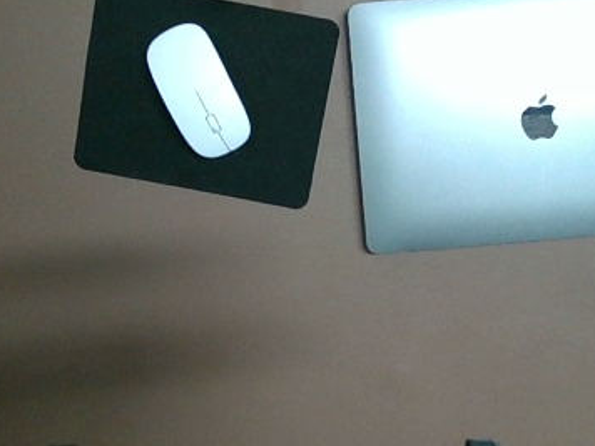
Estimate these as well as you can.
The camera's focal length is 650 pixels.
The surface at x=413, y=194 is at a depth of 22in.
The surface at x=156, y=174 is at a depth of 22in.
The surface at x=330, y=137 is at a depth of 22in.
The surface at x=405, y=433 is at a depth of 23in.
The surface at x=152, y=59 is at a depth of 21in.
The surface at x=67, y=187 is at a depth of 22in.
